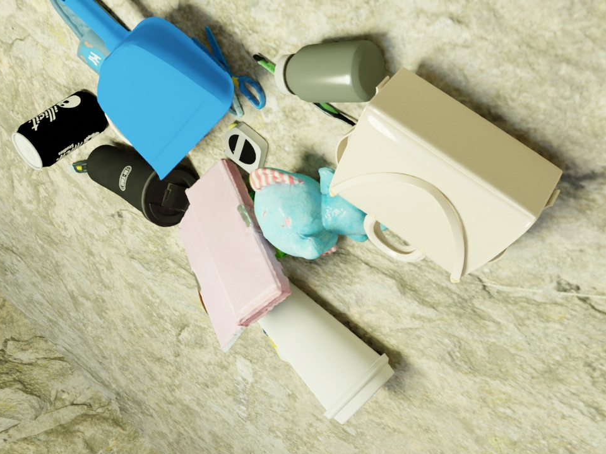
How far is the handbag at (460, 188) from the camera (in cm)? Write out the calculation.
Opposite edges: (353, 128), (519, 238)
True span parallel to the image plane ≈ 20.3 cm
Span in pixels = sqrt((519 - 353)^2 + (238 - 128)^2) = 199 px
Focal length ≈ 580 px
Depth = focal length * true span / span in pixels = 580 * 20.3 / 199 = 59.2 cm
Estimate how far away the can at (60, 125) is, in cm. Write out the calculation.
Opposite edges: (19, 154), (99, 105)
True span parallel to the image plane ≈ 16.0 cm
Span in pixels = sqrt((99 - 19)^2 + (154 - 105)^2) = 94 px
Depth = focal length * true span / span in pixels = 580 * 16.0 / 94 = 98.7 cm
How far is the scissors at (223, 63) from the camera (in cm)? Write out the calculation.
Opposite edges: (195, 37), (236, 116)
True span parallel to the image plane ≈ 11.3 cm
Span in pixels = sqrt((236 - 195)^2 + (116 - 37)^2) = 89 px
Depth = focal length * true span / span in pixels = 580 * 11.3 / 89 = 73.6 cm
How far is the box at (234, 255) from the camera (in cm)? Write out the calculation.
Opposite edges: (194, 183), (256, 321)
True span parallel to the image plane ≈ 21.7 cm
Span in pixels = sqrt((256 - 194)^2 + (321 - 183)^2) = 151 px
Depth = focal length * true span / span in pixels = 580 * 21.7 / 151 = 83.4 cm
